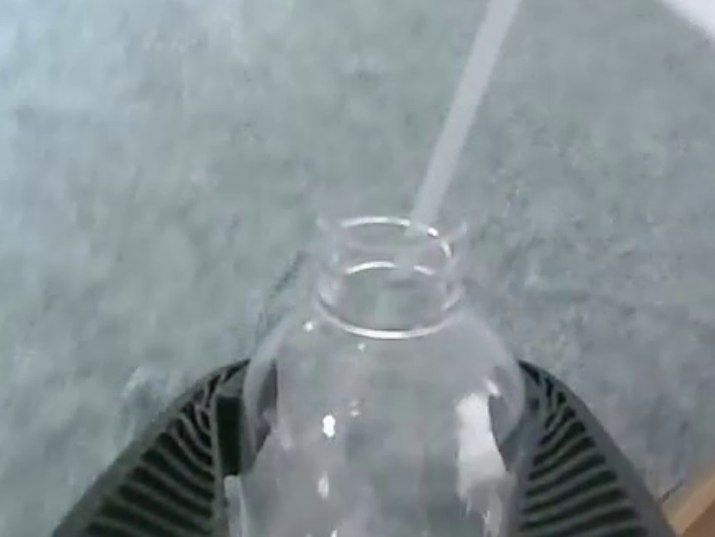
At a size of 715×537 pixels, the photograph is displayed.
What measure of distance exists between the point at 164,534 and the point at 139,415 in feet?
0.554

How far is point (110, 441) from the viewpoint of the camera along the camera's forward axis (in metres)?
0.246

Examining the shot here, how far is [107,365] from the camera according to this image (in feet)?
0.851

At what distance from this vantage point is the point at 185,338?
0.268m

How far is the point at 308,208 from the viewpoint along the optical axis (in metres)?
0.305

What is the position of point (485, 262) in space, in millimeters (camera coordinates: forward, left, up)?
(306, -54, 2)

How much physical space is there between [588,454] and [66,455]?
19.1 centimetres

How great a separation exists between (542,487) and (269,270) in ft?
0.661

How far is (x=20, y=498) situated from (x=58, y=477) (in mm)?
11

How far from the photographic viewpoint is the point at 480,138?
34.4 centimetres

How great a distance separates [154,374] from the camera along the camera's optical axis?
0.260 meters

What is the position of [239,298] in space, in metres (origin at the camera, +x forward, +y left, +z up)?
(0.279, 0.044, -0.011)

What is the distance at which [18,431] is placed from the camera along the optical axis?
0.803 ft

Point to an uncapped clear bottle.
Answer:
[383,336]

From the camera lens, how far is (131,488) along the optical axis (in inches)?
3.79
